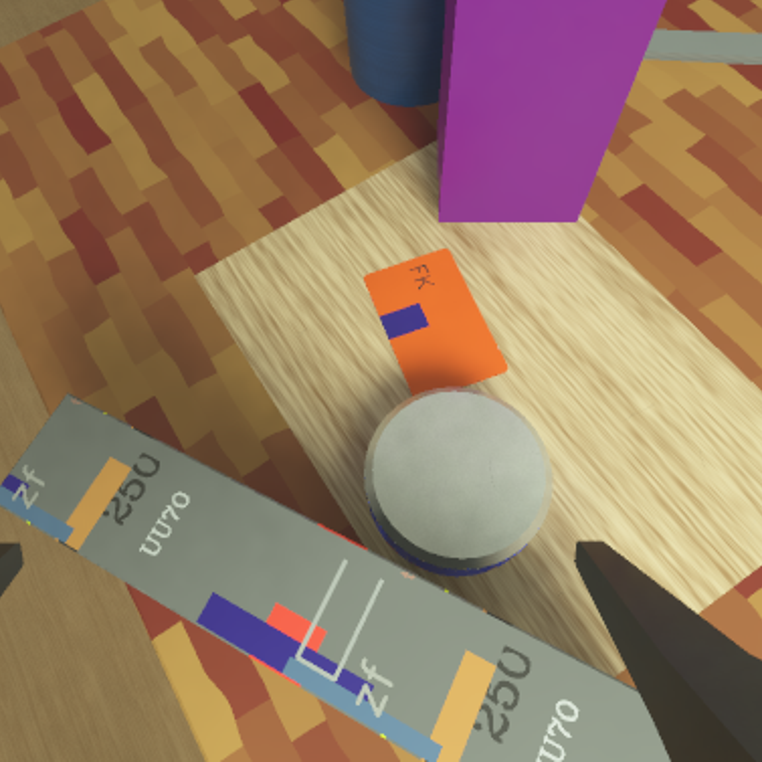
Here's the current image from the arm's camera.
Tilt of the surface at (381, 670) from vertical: 90 deg
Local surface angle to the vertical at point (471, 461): 90 deg
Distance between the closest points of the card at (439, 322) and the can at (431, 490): 7 millimeters
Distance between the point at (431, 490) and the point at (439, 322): 109 millimeters
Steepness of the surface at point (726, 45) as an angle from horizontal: 2 deg
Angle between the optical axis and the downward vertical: 23 deg
